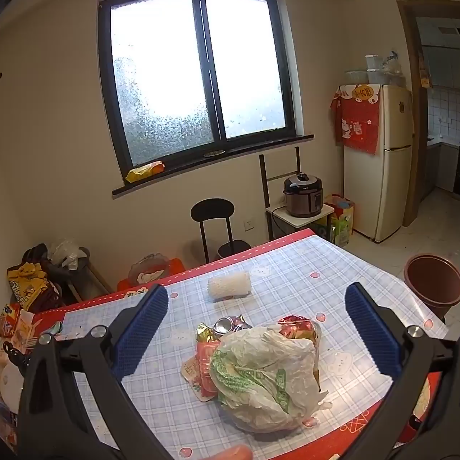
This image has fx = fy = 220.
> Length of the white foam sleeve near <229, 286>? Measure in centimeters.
12.4
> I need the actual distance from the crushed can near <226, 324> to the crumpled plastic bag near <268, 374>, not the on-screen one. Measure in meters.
0.226
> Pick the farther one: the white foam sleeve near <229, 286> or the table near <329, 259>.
table
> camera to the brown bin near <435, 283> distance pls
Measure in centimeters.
64.2
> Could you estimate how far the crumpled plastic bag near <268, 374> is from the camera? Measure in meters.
0.285
